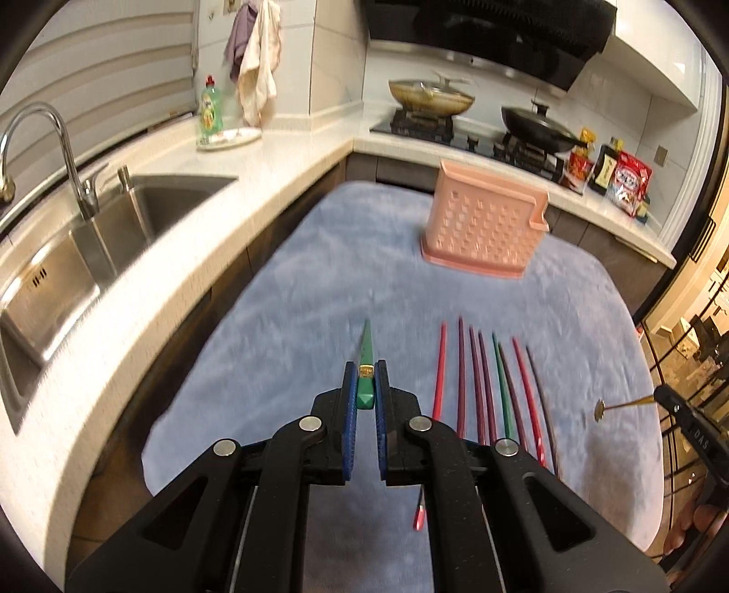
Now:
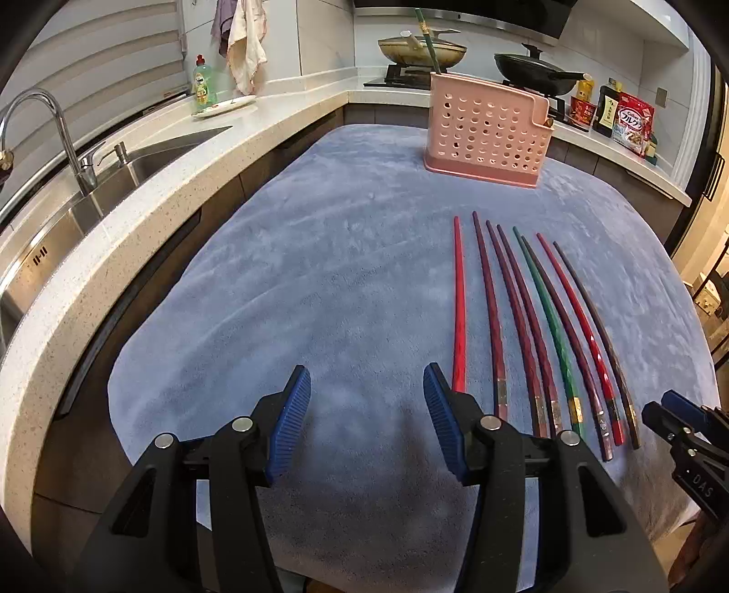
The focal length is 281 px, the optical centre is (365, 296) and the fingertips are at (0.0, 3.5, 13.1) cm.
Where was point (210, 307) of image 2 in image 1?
[232, 401]
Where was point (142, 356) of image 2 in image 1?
[174, 438]
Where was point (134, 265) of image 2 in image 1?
[155, 349]
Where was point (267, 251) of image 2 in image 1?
[279, 349]
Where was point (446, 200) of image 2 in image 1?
[437, 301]
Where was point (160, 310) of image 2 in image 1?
[185, 398]
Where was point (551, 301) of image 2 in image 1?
[512, 408]
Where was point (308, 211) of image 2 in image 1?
[314, 307]
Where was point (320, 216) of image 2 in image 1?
[324, 316]
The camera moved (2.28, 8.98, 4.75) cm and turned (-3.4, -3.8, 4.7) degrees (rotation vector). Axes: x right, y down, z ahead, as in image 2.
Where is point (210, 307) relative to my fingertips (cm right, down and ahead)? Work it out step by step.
In image 1: (232, 401)
Lens distortion: too large to triangulate
Estimated depth ≈ 20.6 cm
Right of the camera ≈ -12.7 cm
Down from the camera ≈ 0.9 cm
From the fingertips = (right, down, depth) - fingertips = (-12.7, 0.9, 20.6) - (0.0, 3.5, 13.1) = (-12.7, -2.6, 7.5) cm
Between the fingers? no
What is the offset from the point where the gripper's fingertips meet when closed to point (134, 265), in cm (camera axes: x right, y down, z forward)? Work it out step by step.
In image 1: (155, 349)
Lens distortion: too large to triangulate
Estimated depth ≈ 20.7 cm
Right of the camera ≈ -22.8 cm
Down from the camera ≈ -3.0 cm
From the fingertips = (right, down, depth) - fingertips = (-22.8, -3.0, 20.7) - (0.0, 3.5, 13.1) = (-22.8, -6.5, 7.6) cm
Between the fingers? no
